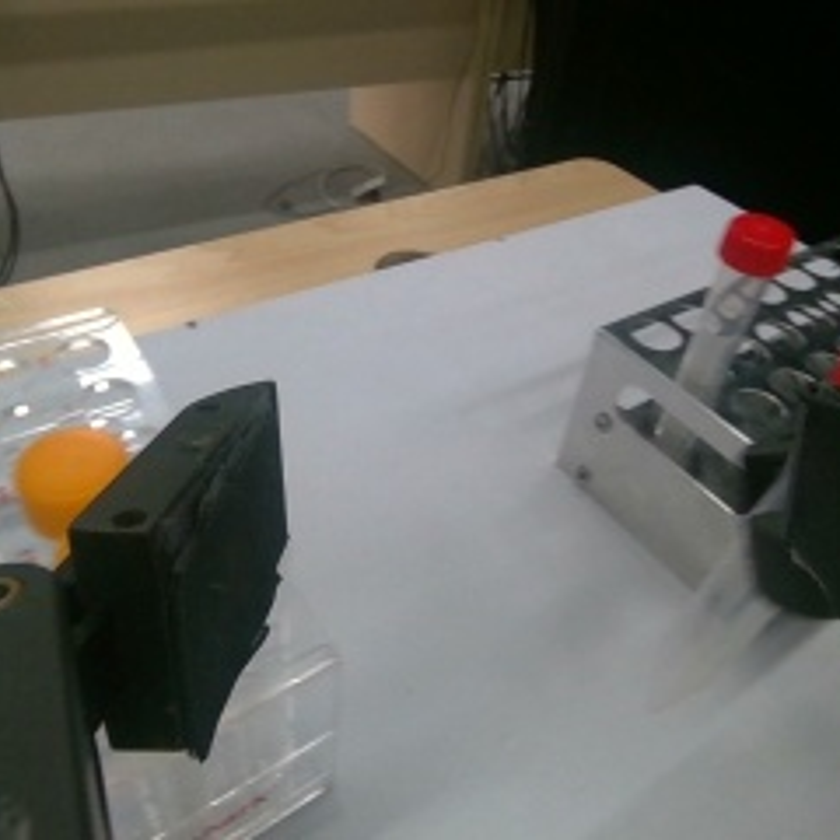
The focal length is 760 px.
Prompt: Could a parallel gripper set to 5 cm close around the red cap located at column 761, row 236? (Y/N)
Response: Y

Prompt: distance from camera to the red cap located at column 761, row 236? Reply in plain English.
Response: The depth is 22.9 cm.

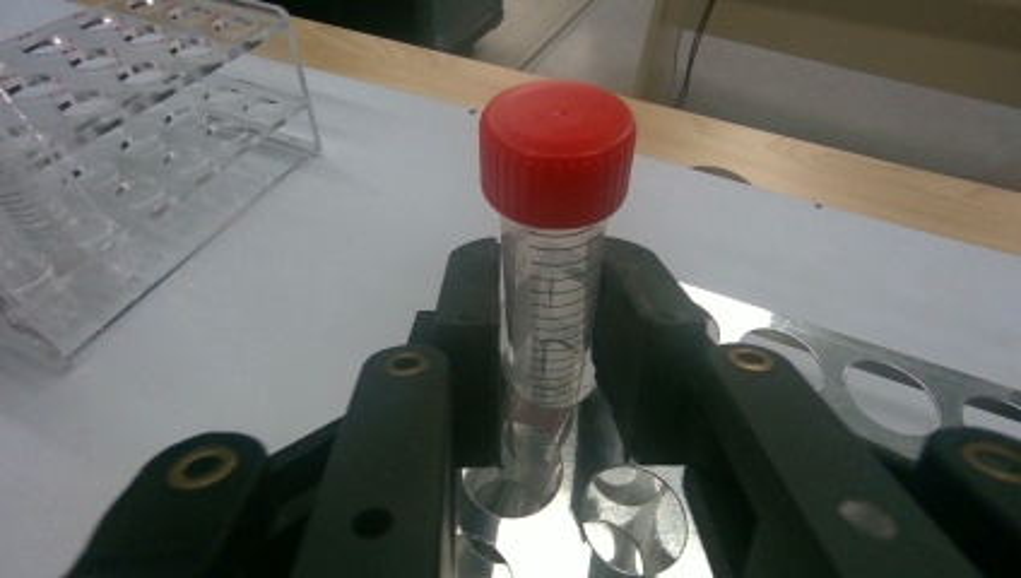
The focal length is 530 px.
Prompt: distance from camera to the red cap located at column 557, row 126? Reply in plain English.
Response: The depth is 6.1 cm.

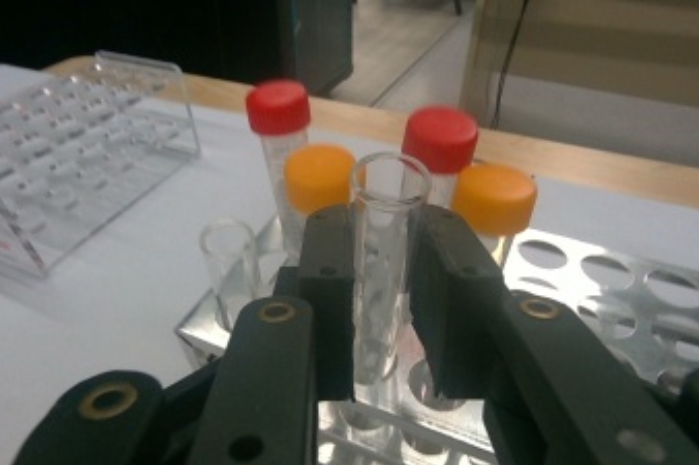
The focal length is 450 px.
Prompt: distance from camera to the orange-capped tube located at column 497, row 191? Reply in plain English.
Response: The depth is 11.4 cm.

